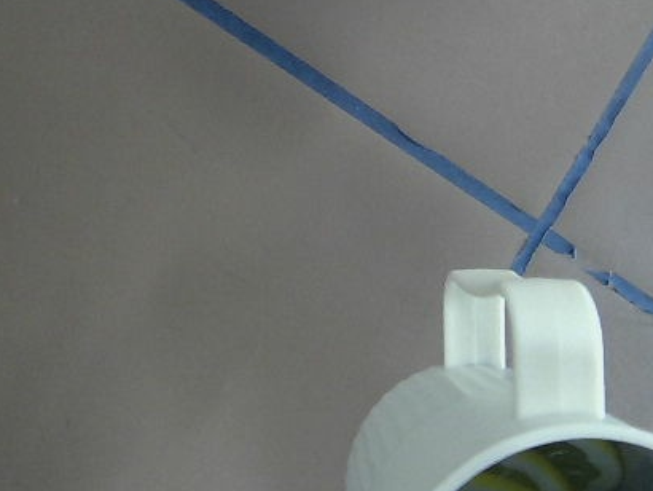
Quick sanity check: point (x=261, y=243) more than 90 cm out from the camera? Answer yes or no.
No

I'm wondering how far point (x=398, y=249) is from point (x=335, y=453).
I'd say 12.5 cm.

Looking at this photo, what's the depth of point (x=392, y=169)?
Maybe 41.7 cm.

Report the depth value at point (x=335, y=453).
Around 43.6 cm.

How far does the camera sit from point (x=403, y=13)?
The camera is 40.4 cm from point (x=403, y=13).

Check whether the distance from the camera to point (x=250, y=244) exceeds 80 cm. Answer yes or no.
No

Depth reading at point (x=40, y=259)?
It's roughly 38.2 cm from the lens.

